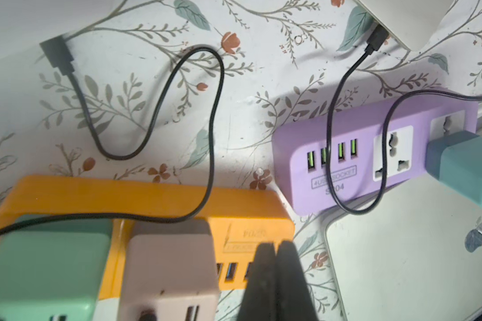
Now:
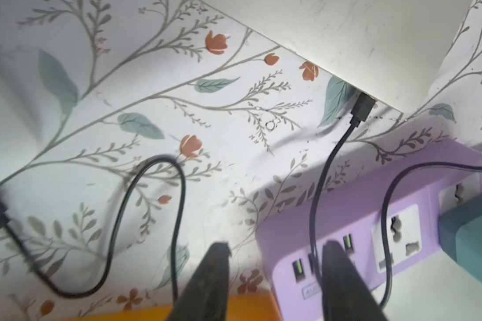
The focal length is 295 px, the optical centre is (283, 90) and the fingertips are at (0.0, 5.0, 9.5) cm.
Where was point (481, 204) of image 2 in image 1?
[464, 135]
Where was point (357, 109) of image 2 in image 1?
[373, 38]
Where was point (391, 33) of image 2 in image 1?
out of view
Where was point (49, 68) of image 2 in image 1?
out of view
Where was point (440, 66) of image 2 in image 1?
[442, 19]
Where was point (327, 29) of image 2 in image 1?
out of view
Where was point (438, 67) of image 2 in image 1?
[440, 19]
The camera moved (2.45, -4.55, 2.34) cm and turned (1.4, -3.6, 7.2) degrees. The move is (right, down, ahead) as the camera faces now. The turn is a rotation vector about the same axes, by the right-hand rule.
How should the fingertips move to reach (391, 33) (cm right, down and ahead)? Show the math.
In image 1: out of view, so can't triangulate
Depth by eye ≈ 15.7 cm
Right of the camera ≈ 5.7 cm
Down from the camera ≈ -2.8 cm
From the fingertips = (right, down, depth) − fingertips = (5.7, -2.8, 15.7) − (0.0, 5.0, 9.5) = (5.7, -7.8, 6.2) cm
Between the fingers? no
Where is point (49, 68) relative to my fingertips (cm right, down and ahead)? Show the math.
In image 1: out of view, so can't triangulate
Depth by eye ≈ 12.7 cm
Right of the camera = (x − centre x) × depth / focal length = (49 − 283) × 12.7 / 295 = -10.1 cm
Down from the camera = (y − centre y) × depth / focal length = (68 − 90) × 12.7 / 295 = -0.9 cm
From the fingertips = (right, down, depth) − fingertips = (-10.1, -0.9, 12.7) − (0.0, 5.0, 9.5) = (-10.1, -5.9, 3.2) cm
Between the fingers? no
